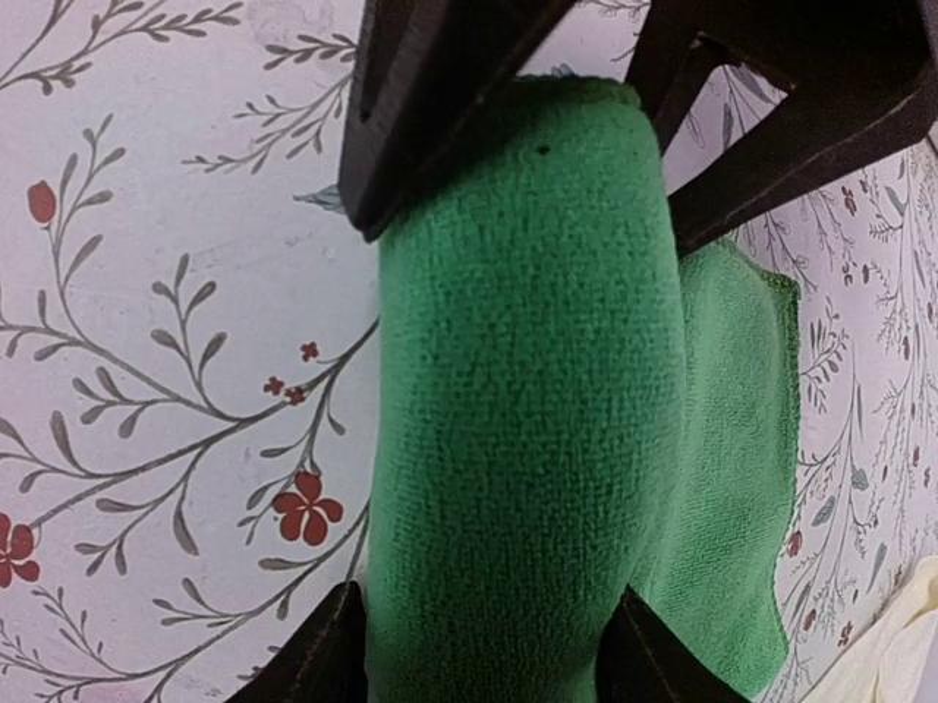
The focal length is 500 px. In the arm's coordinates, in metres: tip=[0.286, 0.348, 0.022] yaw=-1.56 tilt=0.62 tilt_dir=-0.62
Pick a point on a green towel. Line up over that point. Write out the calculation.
Green towel: pixel (532, 469)
Spot straight below the gripper: (477, 603)
Offset right in the picture ≈ -0.004 m
Offset up in the picture ≈ 0.034 m
Picture right, in the arm's axes = (cos(yaw), sin(yaw)) = (cos(-1.56), sin(-1.56)) = (0.011, -1.000)
Picture up, in the arm's axes = (-sin(yaw), cos(yaw)) = (1.000, 0.011)
Move = offset right × picture right + offset up × picture up = -0.004 × (0.011, -1.000) + 0.034 × (1.000, 0.011) = (0.034, 0.004) m
Goal = tip + move = (0.286, 0.348) + (0.034, 0.004) = (0.320, 0.352) m
Distance to move = √(0.034² + 0.004²) = 0.034 m
Lined up to begin with (within 0.02 m)? 0.034 ≥ 0.02, so no
